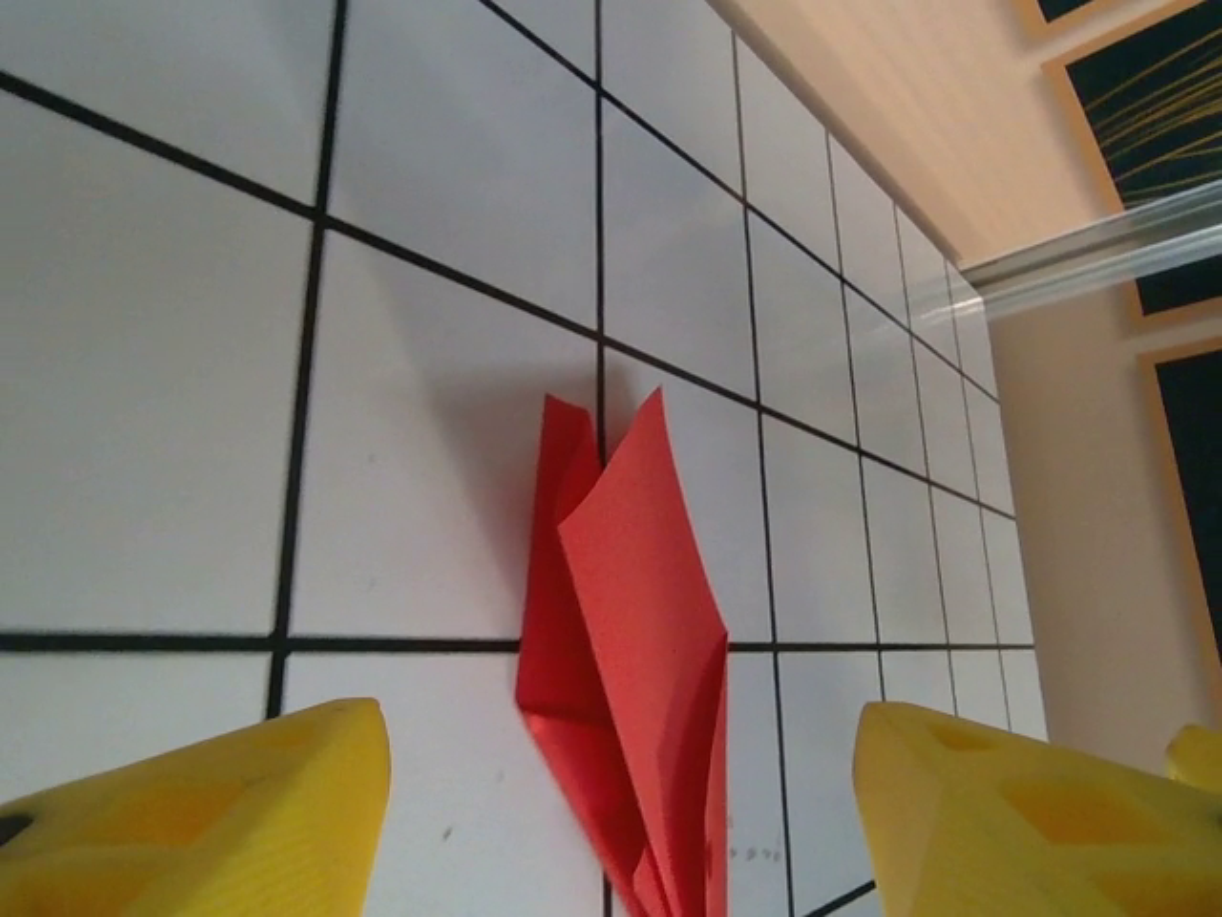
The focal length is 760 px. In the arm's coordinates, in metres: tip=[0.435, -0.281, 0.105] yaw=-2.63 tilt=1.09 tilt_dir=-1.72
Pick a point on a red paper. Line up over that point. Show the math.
Red paper: pixel (621, 669)
Spot straight below the gripper: (266, 726)
Error right in the image ≈ 0.080 m
Error up in the image ≈ 0.014 m
Image right, in the arm's axes = (cos(yaw), sin(yaw)) = (cos(-2.63), sin(-2.63)) = (-0.872, -0.490)
Image up, in the arm's axes = (-sin(yaw), cos(yaw)) = (0.490, -0.872)
Move = error right · image right + error up · image up = 0.080 · (-0.872, -0.490) + 0.014 · (0.490, -0.872) = (-0.063, -0.051) m
Goal = tip + move = (0.435, -0.281) + (-0.063, -0.051) = (0.372, -0.332) m
Distance to move = √((-0.063)² + (-0.051)²) = 0.081 m
Already lined up (within 0.02 m)? 0.081 ≥ 0.02, so no
